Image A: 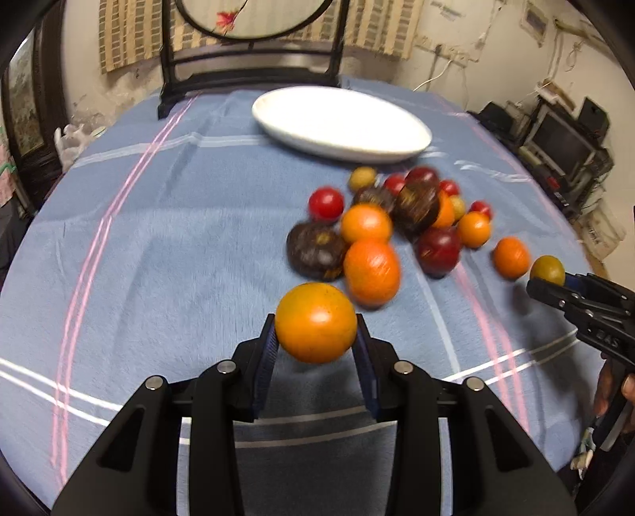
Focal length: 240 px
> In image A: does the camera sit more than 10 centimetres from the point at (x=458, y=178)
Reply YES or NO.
YES
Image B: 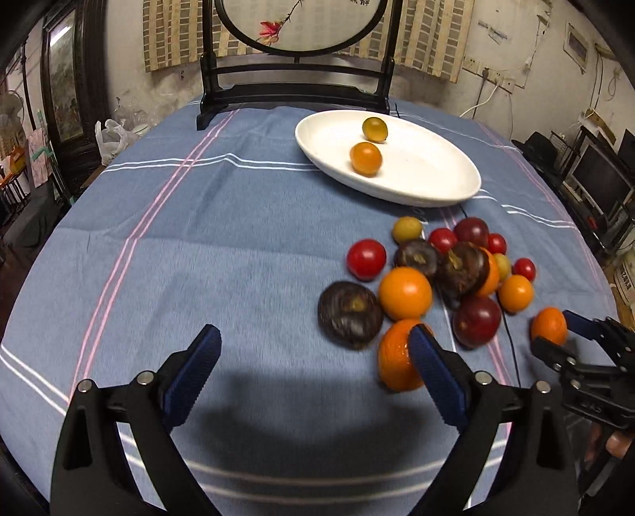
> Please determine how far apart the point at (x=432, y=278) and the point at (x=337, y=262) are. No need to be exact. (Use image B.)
8 centimetres
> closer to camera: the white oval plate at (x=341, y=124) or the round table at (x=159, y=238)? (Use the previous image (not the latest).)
The round table
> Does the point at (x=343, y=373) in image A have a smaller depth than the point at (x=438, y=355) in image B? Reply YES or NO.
NO
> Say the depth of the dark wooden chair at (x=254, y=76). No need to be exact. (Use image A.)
37 centimetres
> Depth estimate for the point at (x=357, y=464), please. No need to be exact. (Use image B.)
10 centimetres
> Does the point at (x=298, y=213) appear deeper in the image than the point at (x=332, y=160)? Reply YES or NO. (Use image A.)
NO
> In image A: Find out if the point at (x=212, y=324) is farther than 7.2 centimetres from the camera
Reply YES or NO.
YES
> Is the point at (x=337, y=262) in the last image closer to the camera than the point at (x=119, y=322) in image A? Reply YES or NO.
NO
